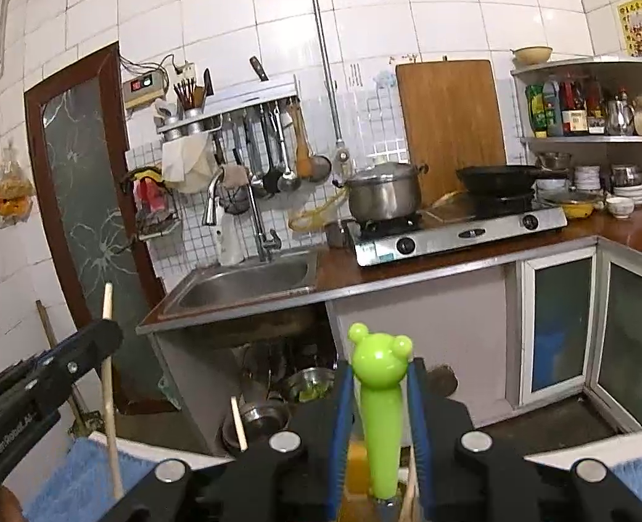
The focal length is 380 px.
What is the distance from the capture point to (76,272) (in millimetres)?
1699

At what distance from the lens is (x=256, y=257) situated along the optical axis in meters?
1.565

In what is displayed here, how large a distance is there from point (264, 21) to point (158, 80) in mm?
511

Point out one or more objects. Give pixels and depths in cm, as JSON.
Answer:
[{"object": "sink", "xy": [246, 277], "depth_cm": 135.4}, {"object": "gas stove", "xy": [464, 229], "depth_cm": 108.3}, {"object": "green bear-shaped handle", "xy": [379, 415], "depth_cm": 11.9}]

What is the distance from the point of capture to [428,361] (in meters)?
1.200

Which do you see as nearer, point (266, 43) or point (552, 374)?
point (552, 374)

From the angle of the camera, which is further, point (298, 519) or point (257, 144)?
point (257, 144)

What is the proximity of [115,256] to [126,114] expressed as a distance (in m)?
0.668

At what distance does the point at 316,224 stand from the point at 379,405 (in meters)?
1.441

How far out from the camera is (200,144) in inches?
54.18

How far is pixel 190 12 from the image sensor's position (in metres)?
1.352

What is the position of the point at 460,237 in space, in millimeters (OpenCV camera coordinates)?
(417, -73, 1083)

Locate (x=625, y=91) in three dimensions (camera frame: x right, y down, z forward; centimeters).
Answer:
(120.1, -71.8, 106.1)

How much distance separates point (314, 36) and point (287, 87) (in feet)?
0.874

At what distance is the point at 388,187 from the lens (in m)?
1.162

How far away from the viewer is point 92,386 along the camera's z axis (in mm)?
1877

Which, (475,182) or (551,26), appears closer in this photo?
(475,182)

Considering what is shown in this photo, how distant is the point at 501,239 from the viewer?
1.102 m
